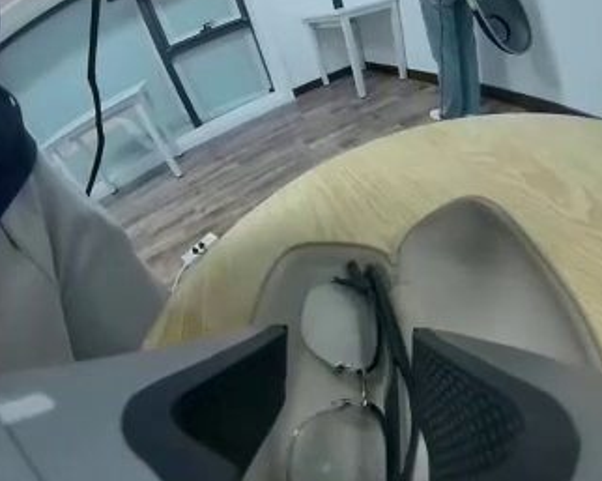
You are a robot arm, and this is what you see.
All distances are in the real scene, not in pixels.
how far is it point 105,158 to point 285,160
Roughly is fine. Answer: 196 cm.
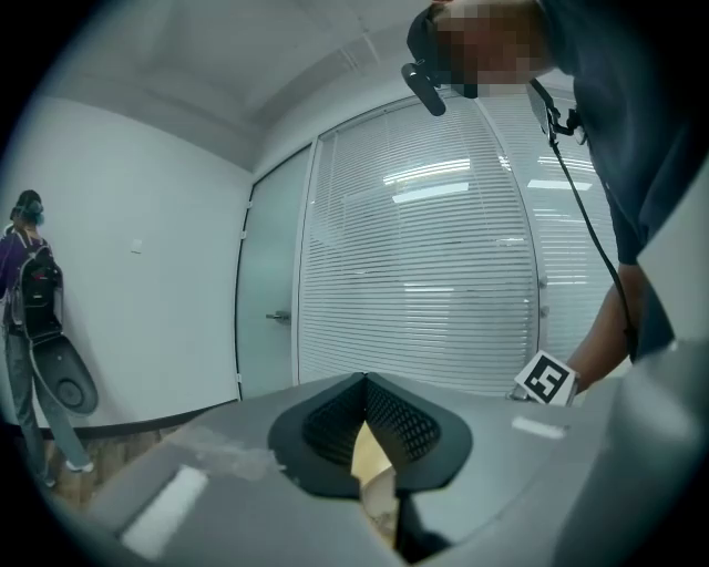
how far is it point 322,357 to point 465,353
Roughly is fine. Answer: 63 cm.
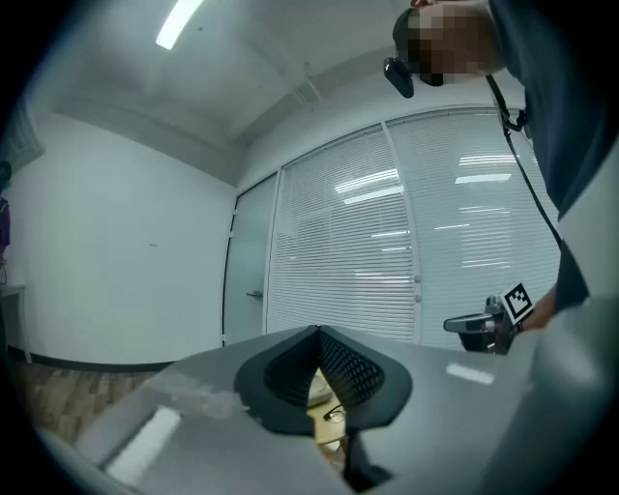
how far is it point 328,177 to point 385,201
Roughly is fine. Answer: 50 cm.
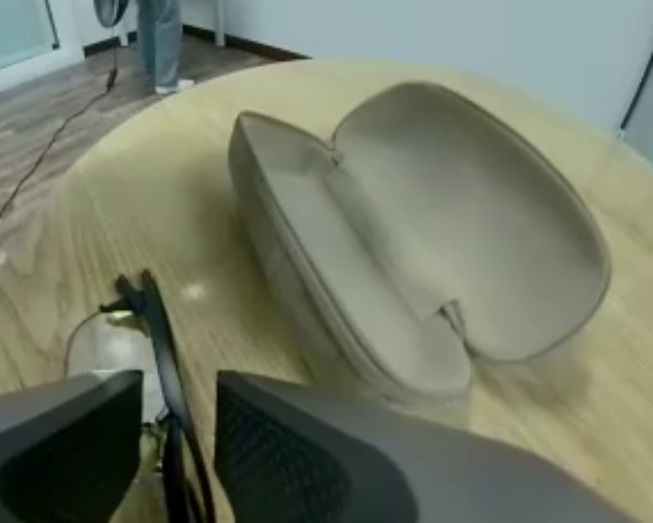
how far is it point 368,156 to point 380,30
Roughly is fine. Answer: 184 cm.
